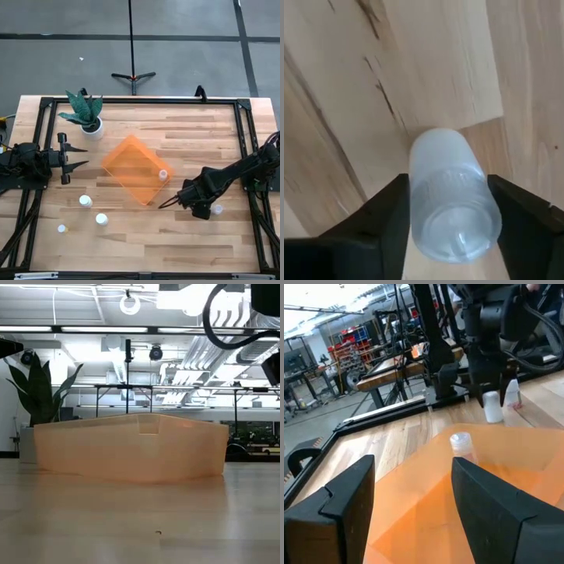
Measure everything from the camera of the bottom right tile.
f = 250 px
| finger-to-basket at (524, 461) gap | 316 mm. |
